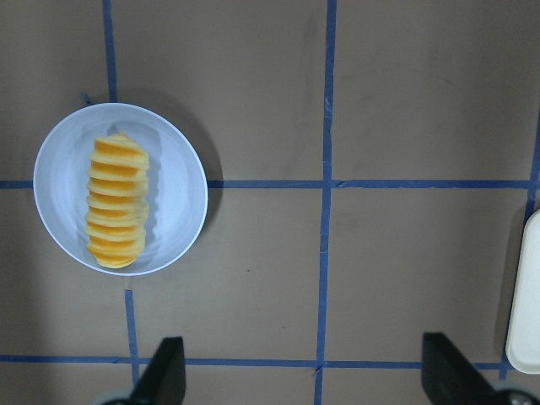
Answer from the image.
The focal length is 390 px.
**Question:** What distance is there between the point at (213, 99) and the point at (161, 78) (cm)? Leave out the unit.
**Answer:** 6.2

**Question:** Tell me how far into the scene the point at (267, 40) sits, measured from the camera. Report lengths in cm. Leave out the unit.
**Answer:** 42.3

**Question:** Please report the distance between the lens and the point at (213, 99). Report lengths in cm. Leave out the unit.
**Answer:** 44.0

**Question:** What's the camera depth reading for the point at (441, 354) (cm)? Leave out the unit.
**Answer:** 12.9

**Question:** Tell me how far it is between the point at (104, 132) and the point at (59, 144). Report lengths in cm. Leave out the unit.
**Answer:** 5.0

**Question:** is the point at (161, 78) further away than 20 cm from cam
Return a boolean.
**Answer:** true

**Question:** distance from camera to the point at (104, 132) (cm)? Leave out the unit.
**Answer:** 44.9

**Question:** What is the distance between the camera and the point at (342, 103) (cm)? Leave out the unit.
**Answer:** 43.6

